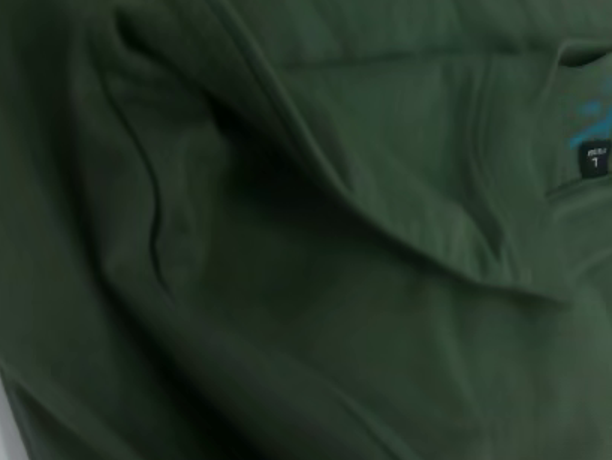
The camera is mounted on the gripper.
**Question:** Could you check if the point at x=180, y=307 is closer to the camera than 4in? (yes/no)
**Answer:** no

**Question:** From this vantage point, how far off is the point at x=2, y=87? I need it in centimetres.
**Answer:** 22.0cm

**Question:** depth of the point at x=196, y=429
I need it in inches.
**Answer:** 8.5in

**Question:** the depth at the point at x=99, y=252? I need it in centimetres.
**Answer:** 21.5cm

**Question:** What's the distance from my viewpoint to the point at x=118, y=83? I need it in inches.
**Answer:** 9.2in

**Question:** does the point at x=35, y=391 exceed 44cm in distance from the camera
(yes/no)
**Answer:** no

